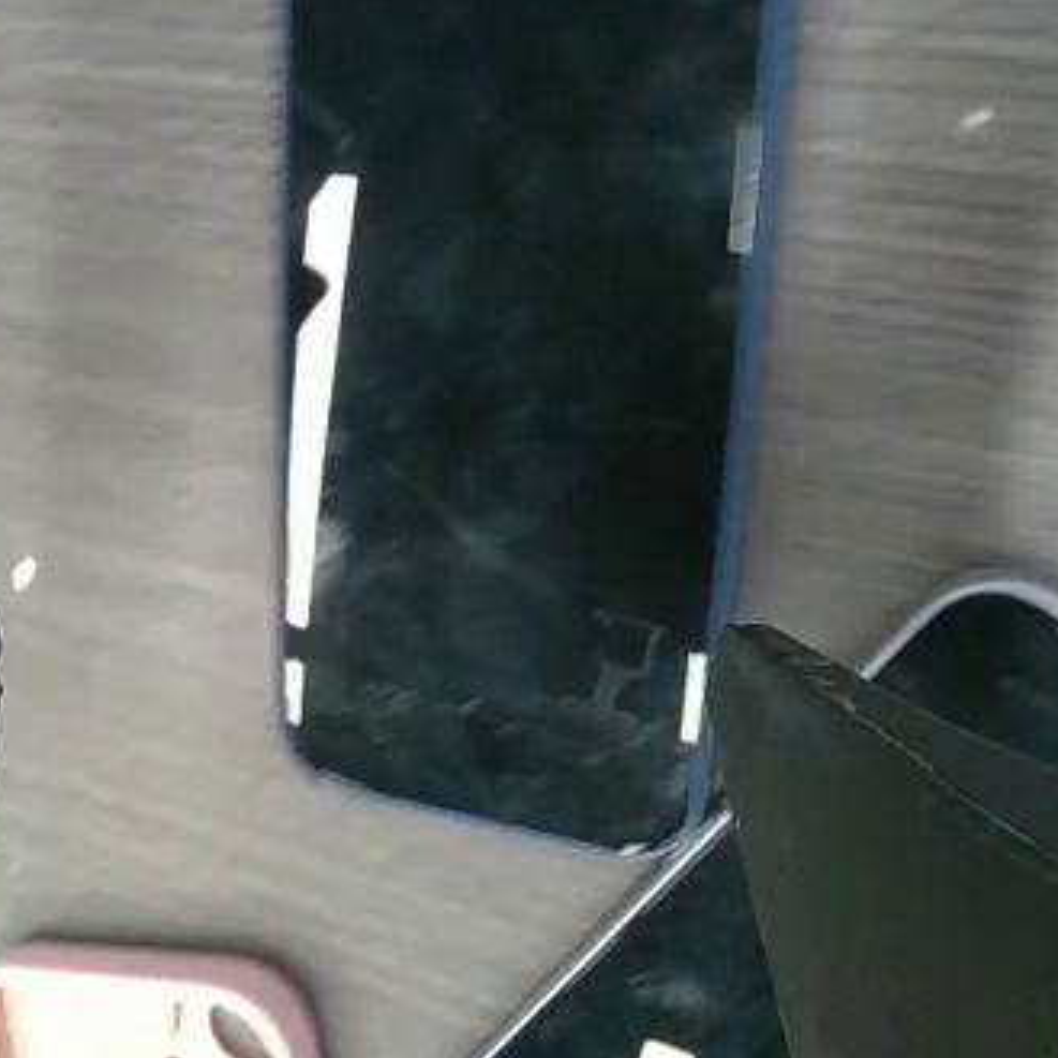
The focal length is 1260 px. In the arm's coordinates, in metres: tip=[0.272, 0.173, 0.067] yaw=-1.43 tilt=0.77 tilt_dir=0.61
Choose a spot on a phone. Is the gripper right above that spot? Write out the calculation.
Phone: at (541, 4)
Where the gripper would land: (476, 564)
Error right in the picture ≈ 0.009 m
Error up in the picture ≈ 0.078 m
Picture right, in the arm's axes = (cos(yaw), sin(yaw)) = (cos(-1.43), sin(-1.43)) = (0.140, -0.990)
Picture up, in the arm's axes = (-sin(yaw), cos(yaw)) = (0.990, 0.140)
Move = error right * picture right + error up * picture up = 0.009 * (0.140, -0.990) + 0.078 * (0.990, 0.140) = (0.078, 0.002) m
Goal = tip + move = (0.272, 0.173) + (0.078, 0.002) = (0.350, 0.175) m
Length of the move = sqrt(0.078^2 + 0.002^2) = 0.078 m
Lined up (within 0.02 m)? 0.078 >= 0.02, so no
